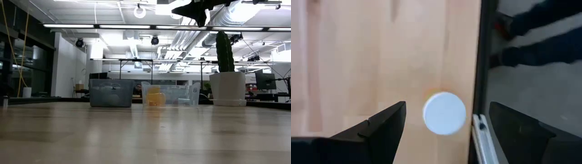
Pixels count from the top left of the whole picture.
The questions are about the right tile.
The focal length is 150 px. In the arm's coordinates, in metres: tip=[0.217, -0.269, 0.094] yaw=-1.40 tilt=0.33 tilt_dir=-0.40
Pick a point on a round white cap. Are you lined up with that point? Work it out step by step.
Round white cap: at (444, 113)
Where the gripper would land: (438, 96)
Error right in the image ~ 0.007 m
Error up in the image ~ -0.019 m
Image right, in the arm's axes = (cos(yaw), sin(yaw)) = (cos(-1.40), sin(-1.40)) = (0.170, -0.985)
Image up, in the arm's axes = (-sin(yaw), cos(yaw)) = (0.985, 0.170)
Move = error right * image right + error up * image up = 0.007 * (0.170, -0.985) + (-0.019) * (0.985, 0.170) = (-0.018, -0.010) m
New position = tip + move = (0.217, -0.269) + (-0.018, -0.010) = (0.199, -0.279) m
Distance to move = sqrt((-0.018)**2 + (-0.010)**2) = 0.021 m
Lined up (within 0.02 m)? 0.021 >= 0.02, so no
